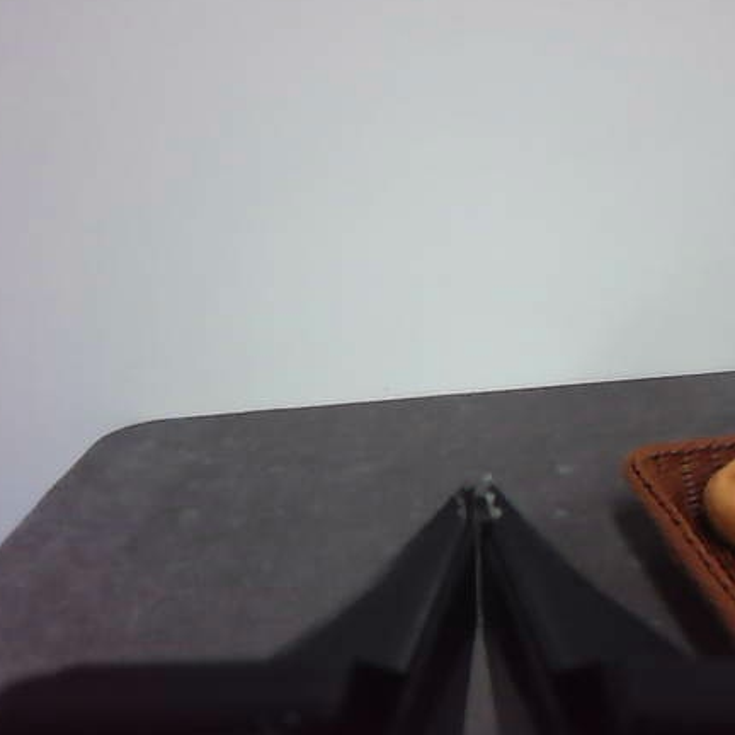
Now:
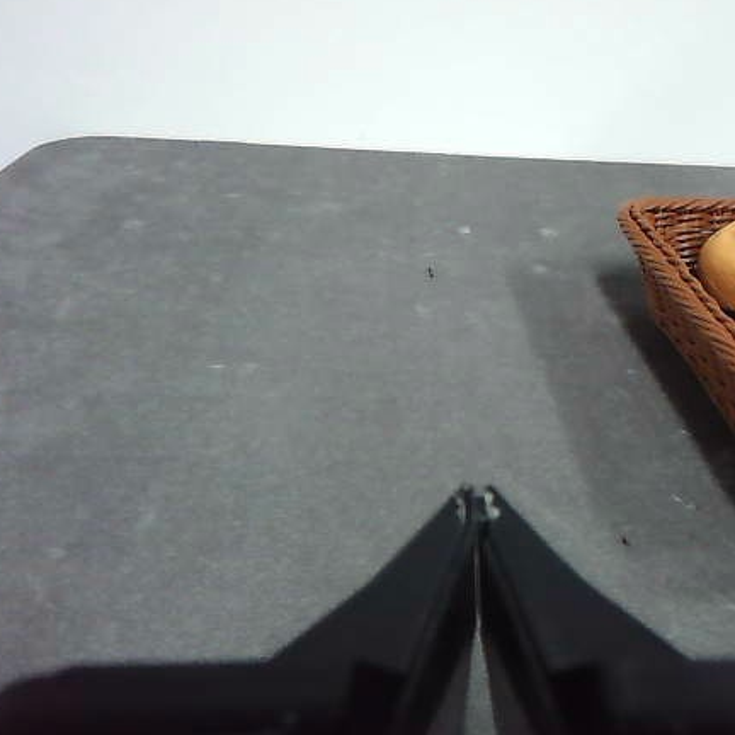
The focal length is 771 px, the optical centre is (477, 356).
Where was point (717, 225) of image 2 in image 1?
[715, 463]
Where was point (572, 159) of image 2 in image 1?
[580, 383]
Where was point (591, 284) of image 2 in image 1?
[609, 525]
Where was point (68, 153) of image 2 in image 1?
[128, 443]
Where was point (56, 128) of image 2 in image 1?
[116, 419]
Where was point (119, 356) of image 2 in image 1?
hidden
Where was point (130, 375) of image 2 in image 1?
hidden
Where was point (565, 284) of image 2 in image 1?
[585, 529]
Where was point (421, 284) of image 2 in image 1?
hidden
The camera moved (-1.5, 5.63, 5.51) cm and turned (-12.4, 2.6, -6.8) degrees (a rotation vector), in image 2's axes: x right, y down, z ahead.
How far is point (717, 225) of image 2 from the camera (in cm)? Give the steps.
Same point in image 1: (715, 463)
Lens distortion: small
With the camera's turn undone = (715, 463) rotated by (12.4, -2.6, 6.8) degrees = (671, 320)
Parallax in y = 320 - 225 = 95 px
Pixels from centre = 320 - 356 = -36 px
Depth = (focal length * move down - pixels from centre * move ahead) / parallax = (771 * 5.63 - (-36) * 5.51) / 95 = (4340.73 - (-198.36)) / 95 = 4539.09 / 95 = 47.8 cm
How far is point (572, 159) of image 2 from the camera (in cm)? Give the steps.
Same point in image 1: (580, 383)
Lens distortion: small
With the camera's turn undone = (580, 383) rotated by (12.4, -2.6, 6.8) degrees = (552, 225)
Parallax in y = 225 - 159 = 66 px
Pixels from centre = 225 - 356 = -131 px
Depth = (focal length * move down - pixels from centre * move ahead) / parallax = (771 * 5.63 - (-131) * 5.51) / 66 = (4340.73 - (-721.81)) / 66 = 5062.54 / 66 = 76.7 cm
